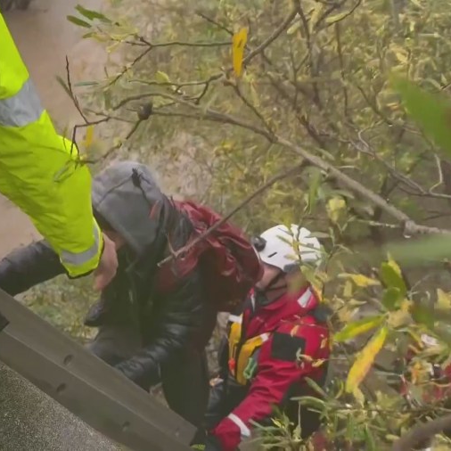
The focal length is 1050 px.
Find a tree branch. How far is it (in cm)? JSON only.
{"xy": [231, 212], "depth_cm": 255.8}
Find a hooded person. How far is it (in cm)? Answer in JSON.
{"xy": [143, 287], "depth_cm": 399.6}
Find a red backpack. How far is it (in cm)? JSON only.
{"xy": [215, 259], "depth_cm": 384.2}
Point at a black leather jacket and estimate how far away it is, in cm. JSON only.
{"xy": [129, 294], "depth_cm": 404.5}
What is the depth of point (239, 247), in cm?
377.3
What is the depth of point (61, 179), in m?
2.800
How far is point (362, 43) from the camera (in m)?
3.521
